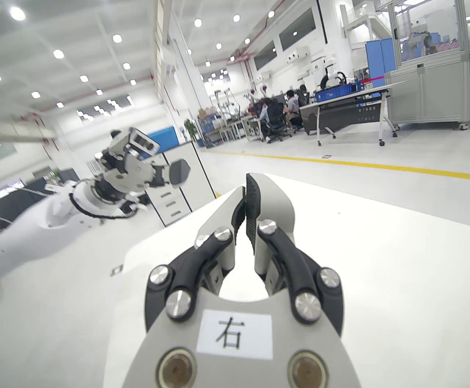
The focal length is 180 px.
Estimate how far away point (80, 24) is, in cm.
344.5
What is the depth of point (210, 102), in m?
6.47
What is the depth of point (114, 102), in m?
6.17
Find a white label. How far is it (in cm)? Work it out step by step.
Location: (226, 333)
Opposite edges: (199, 331), (272, 337)
Span in the image = √((272 − 199)² + (337 − 331)²) = 73 px
Physical span ≈ 2.4 cm
Depth = focal length × physical span ÷ span in the image = 180 × 2.4 ÷ 73 = 5.9 cm
